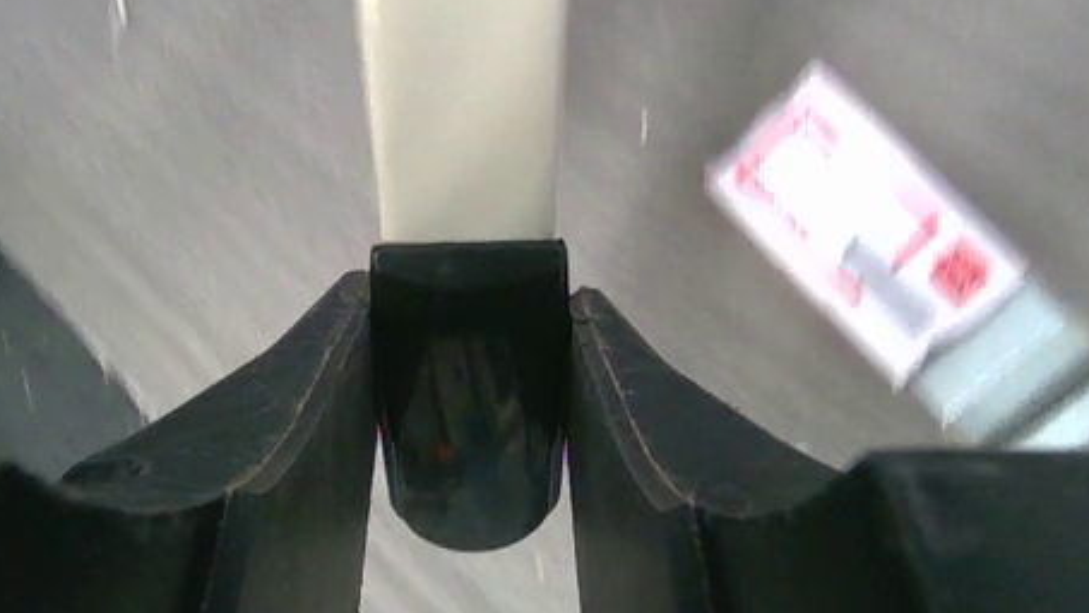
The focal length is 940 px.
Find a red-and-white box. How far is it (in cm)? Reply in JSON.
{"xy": [825, 186], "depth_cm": 22.6}
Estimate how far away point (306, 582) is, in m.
0.090
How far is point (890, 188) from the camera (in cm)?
22.0
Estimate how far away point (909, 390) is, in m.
0.225
